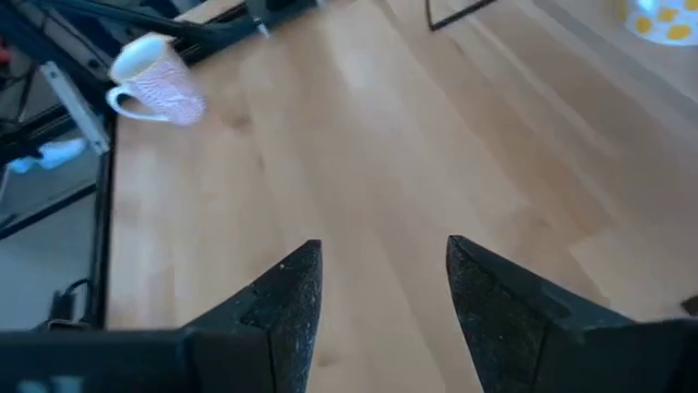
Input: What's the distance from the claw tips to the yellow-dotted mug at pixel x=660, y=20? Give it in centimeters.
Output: 20.6
